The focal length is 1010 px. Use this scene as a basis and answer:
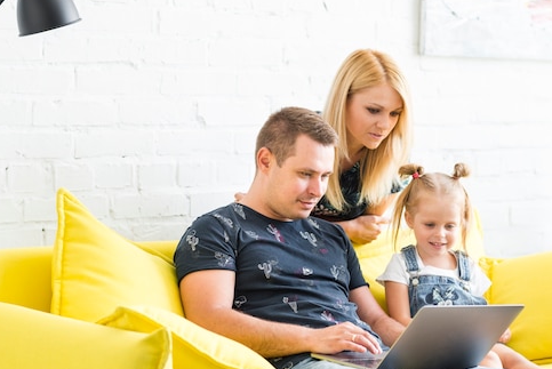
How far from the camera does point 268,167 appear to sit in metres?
2.42

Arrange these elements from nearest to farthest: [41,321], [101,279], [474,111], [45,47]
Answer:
1. [41,321]
2. [101,279]
3. [45,47]
4. [474,111]

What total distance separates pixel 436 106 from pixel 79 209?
1513mm

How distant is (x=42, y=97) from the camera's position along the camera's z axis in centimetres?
266

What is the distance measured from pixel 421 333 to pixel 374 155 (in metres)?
0.89

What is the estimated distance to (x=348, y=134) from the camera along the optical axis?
2.84m

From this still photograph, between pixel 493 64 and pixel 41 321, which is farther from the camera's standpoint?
pixel 493 64

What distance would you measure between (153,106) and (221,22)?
0.33m

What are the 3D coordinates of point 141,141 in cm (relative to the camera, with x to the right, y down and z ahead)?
(-37, -12, 281)

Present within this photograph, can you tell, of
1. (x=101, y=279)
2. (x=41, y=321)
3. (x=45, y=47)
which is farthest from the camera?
(x=45, y=47)

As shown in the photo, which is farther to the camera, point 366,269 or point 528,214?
point 528,214

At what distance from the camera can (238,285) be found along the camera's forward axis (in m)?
2.33

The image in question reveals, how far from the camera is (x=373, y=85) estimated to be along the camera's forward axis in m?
2.77

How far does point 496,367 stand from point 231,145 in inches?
40.3

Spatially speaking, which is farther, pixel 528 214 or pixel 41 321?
pixel 528 214

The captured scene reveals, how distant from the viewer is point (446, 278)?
2.64 meters

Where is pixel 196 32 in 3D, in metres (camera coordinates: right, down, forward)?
(-0.23, -0.43, 2.89)

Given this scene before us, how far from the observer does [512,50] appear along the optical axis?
3547 mm

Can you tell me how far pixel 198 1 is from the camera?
9.48ft

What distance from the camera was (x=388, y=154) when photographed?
2824 mm

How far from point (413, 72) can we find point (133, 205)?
43.0 inches

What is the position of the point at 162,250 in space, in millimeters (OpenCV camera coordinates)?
(-281, 165, 2516)

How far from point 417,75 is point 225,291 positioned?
1.40 m
